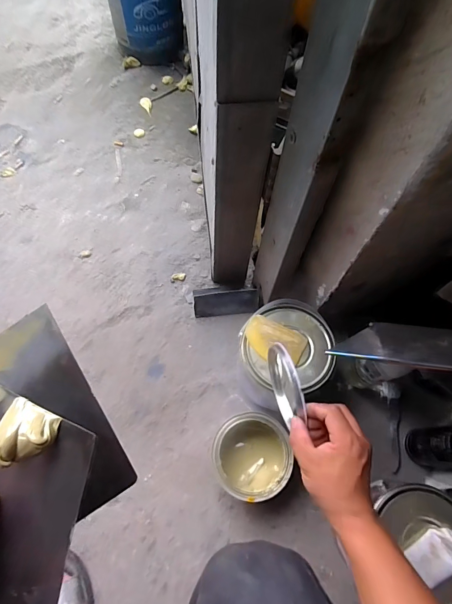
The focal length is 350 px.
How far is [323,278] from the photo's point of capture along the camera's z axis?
60.6 cm

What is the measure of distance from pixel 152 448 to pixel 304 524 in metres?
0.303

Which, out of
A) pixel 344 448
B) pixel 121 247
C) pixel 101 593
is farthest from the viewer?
pixel 121 247

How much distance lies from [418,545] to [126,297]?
0.669 metres

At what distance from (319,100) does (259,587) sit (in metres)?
0.486

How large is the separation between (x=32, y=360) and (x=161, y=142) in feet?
3.820

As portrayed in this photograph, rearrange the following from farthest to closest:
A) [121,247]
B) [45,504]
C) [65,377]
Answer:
[121,247] → [65,377] → [45,504]

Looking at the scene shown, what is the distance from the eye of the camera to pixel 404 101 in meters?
0.328

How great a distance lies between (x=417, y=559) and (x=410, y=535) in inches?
1.08

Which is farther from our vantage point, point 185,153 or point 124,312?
point 185,153

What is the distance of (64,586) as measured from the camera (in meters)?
0.540

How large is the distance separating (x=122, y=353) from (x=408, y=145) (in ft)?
2.035

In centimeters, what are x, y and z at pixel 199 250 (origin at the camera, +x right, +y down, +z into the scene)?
(-6.6, -12.8, 87.3)

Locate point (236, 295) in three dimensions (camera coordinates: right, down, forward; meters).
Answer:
(0.023, -0.015, 0.763)

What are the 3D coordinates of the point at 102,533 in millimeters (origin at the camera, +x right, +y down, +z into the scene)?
(-212, 398, 602)

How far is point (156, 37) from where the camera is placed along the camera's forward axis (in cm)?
130.9

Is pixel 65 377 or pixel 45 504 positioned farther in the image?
pixel 65 377

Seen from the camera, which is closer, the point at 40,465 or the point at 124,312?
the point at 40,465

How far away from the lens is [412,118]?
0.325m

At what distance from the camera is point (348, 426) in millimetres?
374

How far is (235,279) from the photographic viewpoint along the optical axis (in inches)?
30.68

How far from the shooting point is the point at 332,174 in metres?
0.427

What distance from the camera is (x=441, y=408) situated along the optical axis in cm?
69.8
